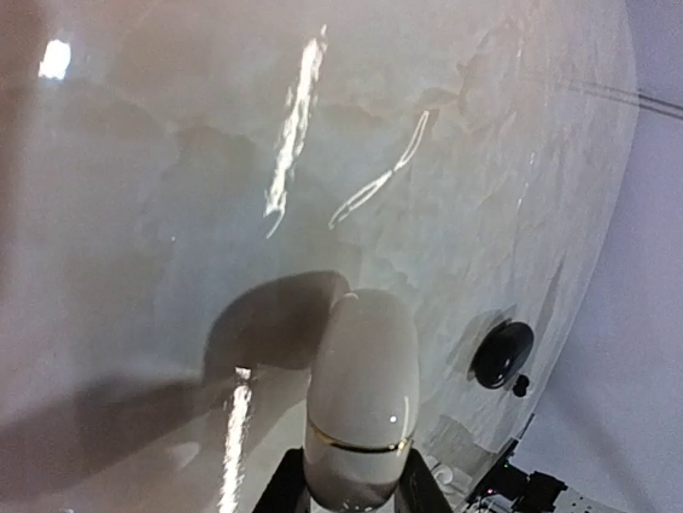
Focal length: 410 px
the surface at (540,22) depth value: 157 millimetres.
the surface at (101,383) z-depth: 72 millimetres.
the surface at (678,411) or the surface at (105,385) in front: The surface at (105,385).
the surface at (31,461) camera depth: 63 millimetres.
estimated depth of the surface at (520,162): 190 millimetres.
